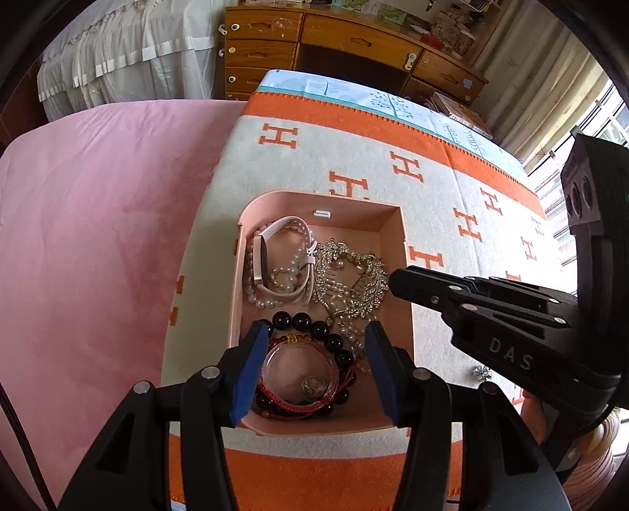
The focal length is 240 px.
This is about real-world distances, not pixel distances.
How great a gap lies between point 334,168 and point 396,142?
0.13 metres

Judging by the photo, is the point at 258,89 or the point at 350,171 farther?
the point at 258,89

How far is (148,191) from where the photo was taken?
1.150 ft

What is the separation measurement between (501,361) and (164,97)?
4.660 feet

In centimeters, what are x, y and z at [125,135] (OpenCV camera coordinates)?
(-45.1, -31.5, 38.4)

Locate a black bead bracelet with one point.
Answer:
[311, 324]

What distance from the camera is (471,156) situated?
1.147ft

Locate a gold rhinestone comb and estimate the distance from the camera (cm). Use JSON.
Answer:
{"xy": [354, 279], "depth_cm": 21.4}

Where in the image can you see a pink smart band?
(271, 260)

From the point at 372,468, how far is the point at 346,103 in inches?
18.93

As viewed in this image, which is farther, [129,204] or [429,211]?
[129,204]

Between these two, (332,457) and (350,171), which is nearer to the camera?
(332,457)

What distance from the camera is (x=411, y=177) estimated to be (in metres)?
0.28

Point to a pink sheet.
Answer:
(98, 236)

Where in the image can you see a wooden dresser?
(334,43)

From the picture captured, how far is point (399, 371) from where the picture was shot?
77 mm

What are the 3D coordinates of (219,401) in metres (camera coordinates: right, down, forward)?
(-0.031, 0.045, 0.067)

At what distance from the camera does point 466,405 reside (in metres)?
0.06

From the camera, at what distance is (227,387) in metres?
0.07

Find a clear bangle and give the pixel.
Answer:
(301,370)

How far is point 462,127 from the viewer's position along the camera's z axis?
40.0 cm

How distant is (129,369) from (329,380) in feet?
0.95

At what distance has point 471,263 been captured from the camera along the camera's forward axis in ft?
0.83
